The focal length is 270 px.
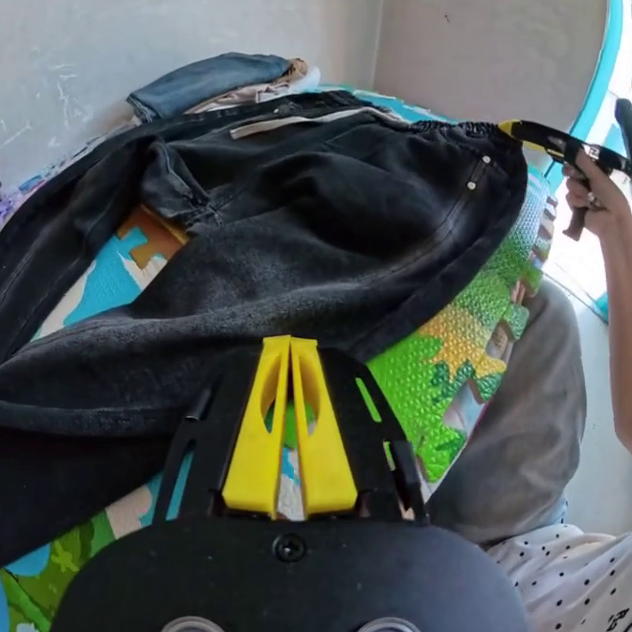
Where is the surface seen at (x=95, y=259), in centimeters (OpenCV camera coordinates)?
(-25.2, -6.9, 24.4)

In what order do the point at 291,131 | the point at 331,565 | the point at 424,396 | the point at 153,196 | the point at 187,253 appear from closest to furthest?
the point at 331,565 → the point at 424,396 → the point at 187,253 → the point at 153,196 → the point at 291,131

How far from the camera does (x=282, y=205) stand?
0.260 meters

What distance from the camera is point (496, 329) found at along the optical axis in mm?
198

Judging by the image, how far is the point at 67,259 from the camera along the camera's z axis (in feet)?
0.784

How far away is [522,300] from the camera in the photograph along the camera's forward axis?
22.2cm

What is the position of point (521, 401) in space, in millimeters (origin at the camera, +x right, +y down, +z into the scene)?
(238, 93, 250)

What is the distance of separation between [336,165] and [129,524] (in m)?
0.362

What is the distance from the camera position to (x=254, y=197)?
27.1cm

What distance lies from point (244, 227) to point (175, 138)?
0.835 feet

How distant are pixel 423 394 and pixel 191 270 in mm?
197

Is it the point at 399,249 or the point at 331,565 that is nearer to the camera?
the point at 331,565

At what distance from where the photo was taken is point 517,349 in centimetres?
26.5

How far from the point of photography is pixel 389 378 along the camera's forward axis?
0.171 m

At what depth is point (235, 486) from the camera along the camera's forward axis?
0.059 meters

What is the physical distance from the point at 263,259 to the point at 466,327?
17.0 cm

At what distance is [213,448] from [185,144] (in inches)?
14.55

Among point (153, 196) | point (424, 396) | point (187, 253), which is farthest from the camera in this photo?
point (153, 196)

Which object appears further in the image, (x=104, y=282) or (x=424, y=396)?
(x=104, y=282)

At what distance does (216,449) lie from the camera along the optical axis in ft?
0.221

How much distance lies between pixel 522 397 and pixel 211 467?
13.03 inches

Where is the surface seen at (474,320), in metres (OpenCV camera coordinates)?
(0.127, 0.002, 0.196)
